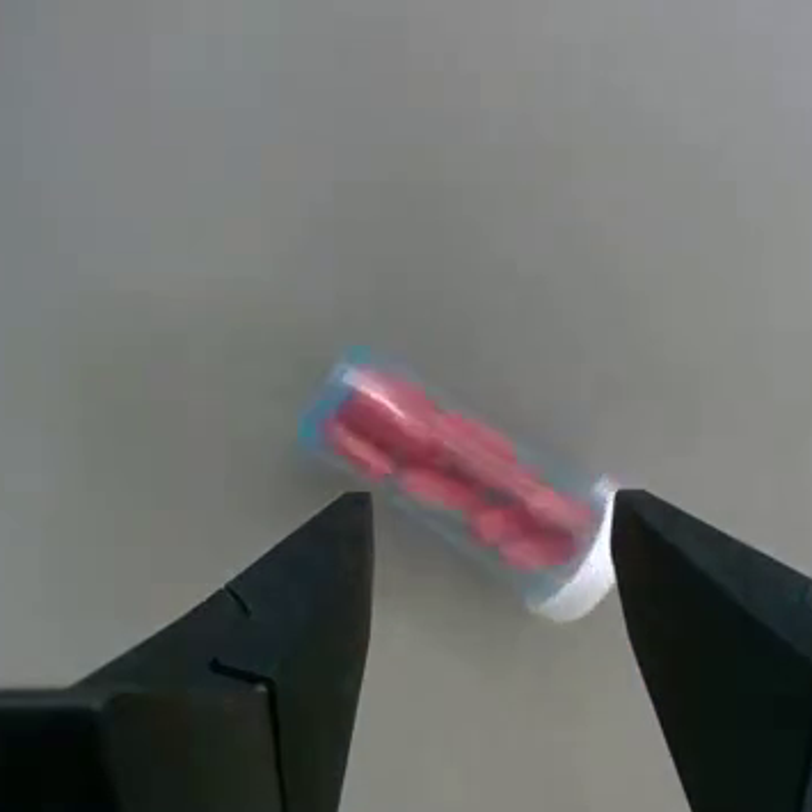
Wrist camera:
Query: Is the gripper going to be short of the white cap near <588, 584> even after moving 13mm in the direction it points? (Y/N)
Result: Y
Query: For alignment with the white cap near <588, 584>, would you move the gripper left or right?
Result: The white cap near <588, 584>? right.
